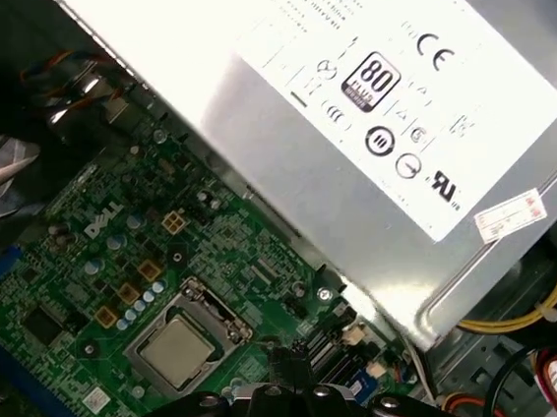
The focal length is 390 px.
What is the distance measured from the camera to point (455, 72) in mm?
87

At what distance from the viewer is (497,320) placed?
0.789ft

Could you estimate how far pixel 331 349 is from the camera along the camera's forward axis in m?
0.23

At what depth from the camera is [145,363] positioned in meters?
0.22

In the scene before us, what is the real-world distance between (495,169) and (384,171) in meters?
0.03

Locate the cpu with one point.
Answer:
[176,348]

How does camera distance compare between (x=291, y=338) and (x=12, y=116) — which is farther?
(x=291, y=338)

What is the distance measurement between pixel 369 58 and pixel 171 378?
206 mm

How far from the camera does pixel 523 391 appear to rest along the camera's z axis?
0.791ft

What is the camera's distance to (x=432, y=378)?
8.83 inches

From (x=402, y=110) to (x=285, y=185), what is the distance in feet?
0.10

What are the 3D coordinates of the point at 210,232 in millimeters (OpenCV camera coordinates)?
(-40, 14, 226)

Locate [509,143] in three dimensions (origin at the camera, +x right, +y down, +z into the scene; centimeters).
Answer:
(5.1, -1.5, 8.8)

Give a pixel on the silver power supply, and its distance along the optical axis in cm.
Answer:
(345, 118), 8.6 cm

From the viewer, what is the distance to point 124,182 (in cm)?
22.2

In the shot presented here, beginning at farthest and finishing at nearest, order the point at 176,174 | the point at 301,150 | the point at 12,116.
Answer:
the point at 176,174
the point at 12,116
the point at 301,150

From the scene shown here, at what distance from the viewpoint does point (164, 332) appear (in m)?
0.22

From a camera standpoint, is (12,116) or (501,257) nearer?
(501,257)

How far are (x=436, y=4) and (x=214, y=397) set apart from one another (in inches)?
4.24
